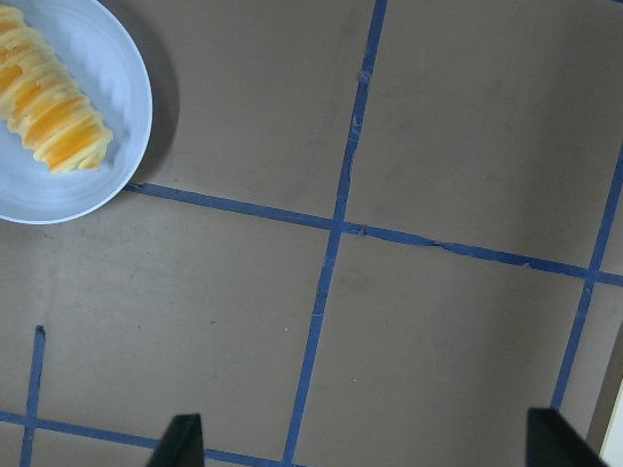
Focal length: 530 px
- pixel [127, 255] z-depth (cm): 49
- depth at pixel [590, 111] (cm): 46
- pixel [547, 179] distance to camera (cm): 47
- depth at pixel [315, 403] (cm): 51
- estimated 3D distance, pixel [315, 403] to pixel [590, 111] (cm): 36
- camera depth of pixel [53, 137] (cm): 42
